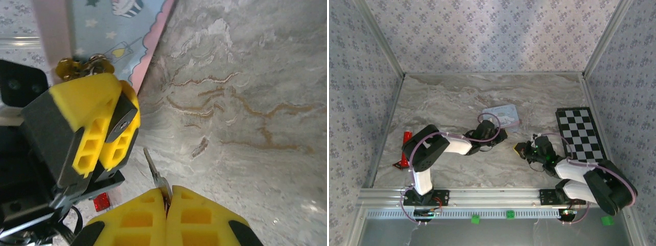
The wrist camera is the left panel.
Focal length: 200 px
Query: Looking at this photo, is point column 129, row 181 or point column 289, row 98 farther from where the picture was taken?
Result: Point column 129, row 181.
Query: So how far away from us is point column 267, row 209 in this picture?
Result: 0.097m.
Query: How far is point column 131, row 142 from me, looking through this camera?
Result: 0.158m.
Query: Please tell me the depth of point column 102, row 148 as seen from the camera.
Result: 0.143m.
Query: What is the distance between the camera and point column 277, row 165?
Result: 0.088m.
